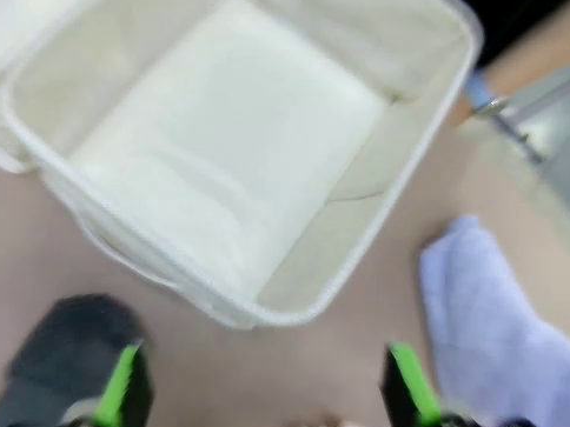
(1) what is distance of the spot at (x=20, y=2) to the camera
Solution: Its depth is about 33.1 centimeters.
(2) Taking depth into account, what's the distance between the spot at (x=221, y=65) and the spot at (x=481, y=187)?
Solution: Roughly 29.8 centimeters in a straight line.
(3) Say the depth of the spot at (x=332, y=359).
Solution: 34.3 centimeters from the camera.
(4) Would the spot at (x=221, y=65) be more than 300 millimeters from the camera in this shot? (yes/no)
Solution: yes
